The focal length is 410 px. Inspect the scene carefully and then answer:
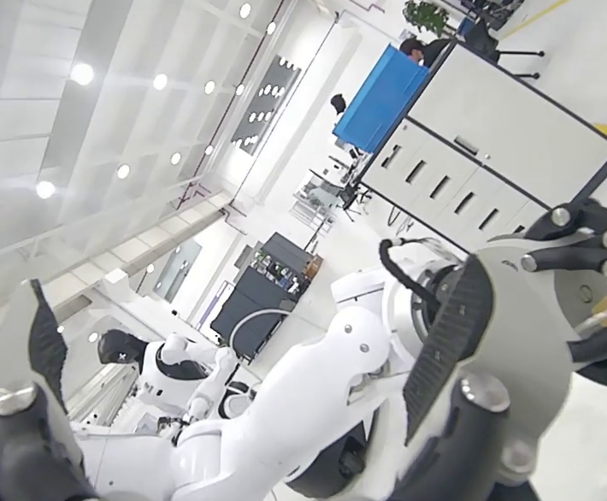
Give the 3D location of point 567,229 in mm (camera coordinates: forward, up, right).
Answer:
(208, 10, 120)

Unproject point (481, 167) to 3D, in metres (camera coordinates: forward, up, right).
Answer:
(1.922, 0.362, 0.762)

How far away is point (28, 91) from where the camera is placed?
352.0 cm

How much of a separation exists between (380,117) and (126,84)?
13.267 ft

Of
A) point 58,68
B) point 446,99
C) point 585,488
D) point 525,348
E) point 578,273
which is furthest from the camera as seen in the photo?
point 58,68

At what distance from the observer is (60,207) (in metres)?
4.852

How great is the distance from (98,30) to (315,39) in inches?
172.64

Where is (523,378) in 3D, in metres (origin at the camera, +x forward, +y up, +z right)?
(0.083, -0.024, 0.041)

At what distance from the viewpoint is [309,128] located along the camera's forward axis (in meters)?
7.501

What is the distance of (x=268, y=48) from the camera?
24.121ft

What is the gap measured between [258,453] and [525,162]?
1.845 metres

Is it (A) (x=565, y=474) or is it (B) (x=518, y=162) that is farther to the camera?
(B) (x=518, y=162)

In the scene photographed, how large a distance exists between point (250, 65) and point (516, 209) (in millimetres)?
6597

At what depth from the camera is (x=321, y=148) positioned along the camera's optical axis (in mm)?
7524

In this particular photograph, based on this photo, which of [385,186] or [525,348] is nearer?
[525,348]

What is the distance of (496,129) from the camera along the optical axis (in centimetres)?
187.6

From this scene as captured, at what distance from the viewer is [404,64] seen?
6.173 ft

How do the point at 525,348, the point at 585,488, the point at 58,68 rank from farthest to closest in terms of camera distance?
the point at 58,68 > the point at 585,488 > the point at 525,348

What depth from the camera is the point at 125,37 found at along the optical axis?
439.2cm

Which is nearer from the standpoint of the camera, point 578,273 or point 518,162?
point 578,273

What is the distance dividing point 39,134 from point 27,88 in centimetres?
55.7

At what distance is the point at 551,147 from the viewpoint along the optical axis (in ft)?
6.101

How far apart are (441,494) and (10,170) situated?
4.944m
